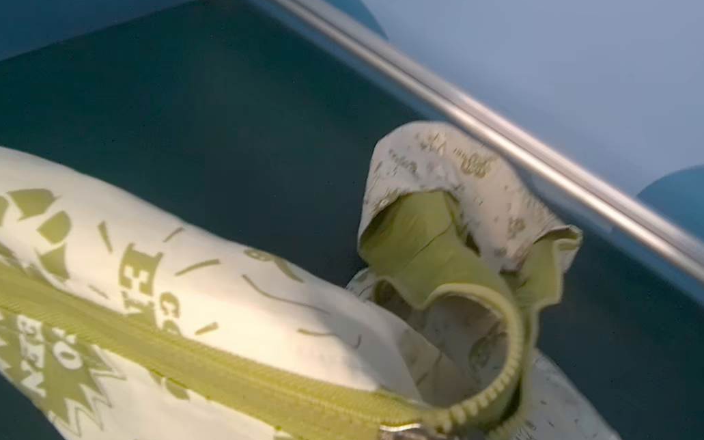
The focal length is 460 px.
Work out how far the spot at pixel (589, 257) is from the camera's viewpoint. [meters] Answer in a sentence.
Seen from the camera, the spot at pixel (589, 257) lies at a depth of 0.551 m.
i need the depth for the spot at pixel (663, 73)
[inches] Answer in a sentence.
The spot at pixel (663, 73) has a depth from the camera of 15.7 in.
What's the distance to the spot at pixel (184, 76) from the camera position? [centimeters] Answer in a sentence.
Relative to the camera, the spot at pixel (184, 76) sits at a depth of 70.9 cm.
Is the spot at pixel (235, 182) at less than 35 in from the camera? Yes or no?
yes
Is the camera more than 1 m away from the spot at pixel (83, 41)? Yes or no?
no
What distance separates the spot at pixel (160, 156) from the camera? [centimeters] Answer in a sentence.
Relative to the camera, the spot at pixel (160, 156) sits at a depth of 61.1 cm.
